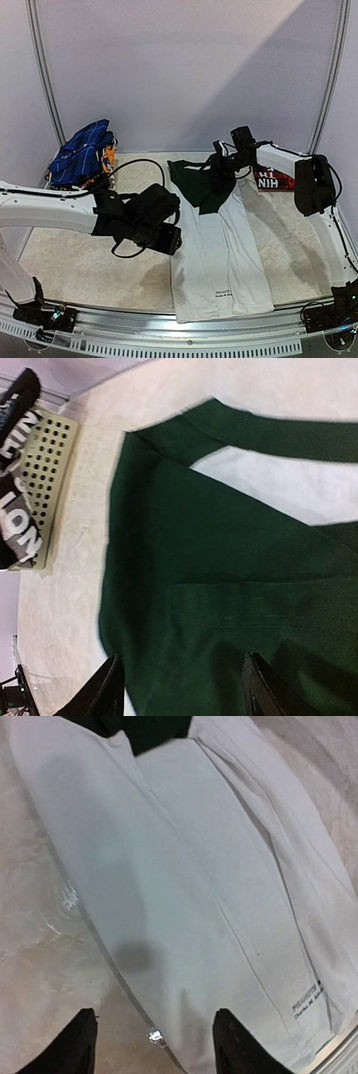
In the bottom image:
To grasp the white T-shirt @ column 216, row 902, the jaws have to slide right.
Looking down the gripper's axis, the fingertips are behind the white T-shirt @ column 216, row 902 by 0.122 m.
